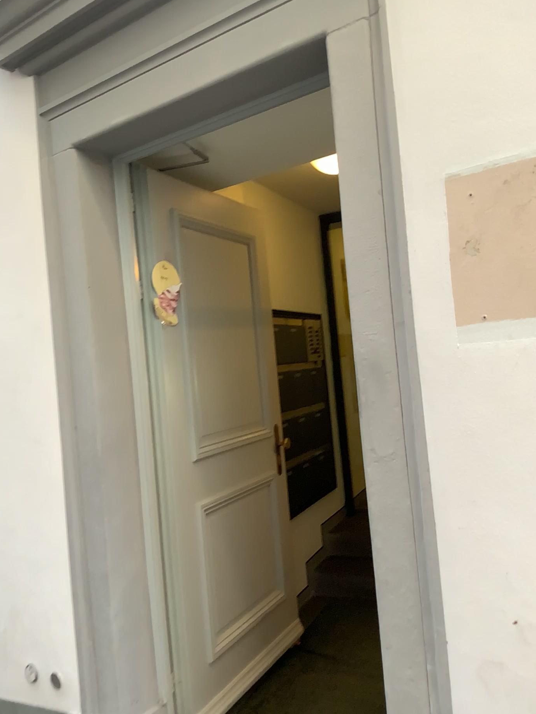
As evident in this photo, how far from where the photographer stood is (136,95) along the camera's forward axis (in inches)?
80.8

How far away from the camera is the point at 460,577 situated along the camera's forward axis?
145 centimetres

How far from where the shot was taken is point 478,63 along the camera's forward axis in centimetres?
136

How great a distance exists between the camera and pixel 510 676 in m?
1.39

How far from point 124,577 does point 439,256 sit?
163cm

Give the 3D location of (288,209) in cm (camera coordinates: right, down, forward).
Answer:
(14, -104, 435)

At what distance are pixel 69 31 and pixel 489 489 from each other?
78.1 inches

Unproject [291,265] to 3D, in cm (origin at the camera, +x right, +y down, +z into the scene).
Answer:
(16, -64, 431)

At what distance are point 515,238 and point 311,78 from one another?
0.88 metres

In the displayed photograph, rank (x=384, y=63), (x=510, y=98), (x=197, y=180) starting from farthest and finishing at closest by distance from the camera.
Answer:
1. (x=197, y=180)
2. (x=384, y=63)
3. (x=510, y=98)

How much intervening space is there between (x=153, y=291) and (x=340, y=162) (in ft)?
3.56

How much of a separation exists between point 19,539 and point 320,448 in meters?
2.26

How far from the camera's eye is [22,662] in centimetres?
251

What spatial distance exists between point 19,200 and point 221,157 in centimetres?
84

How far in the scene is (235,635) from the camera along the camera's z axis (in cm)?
280

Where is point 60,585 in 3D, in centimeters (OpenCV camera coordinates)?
(-78, 86, 235)

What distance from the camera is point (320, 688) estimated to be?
111 inches

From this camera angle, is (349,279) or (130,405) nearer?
(349,279)

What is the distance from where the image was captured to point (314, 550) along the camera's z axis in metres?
4.16

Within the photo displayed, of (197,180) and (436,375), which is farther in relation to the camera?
(197,180)

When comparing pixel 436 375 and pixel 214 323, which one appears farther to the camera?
pixel 214 323

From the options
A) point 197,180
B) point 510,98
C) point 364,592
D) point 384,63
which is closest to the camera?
point 510,98

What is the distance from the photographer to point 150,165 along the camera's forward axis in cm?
254
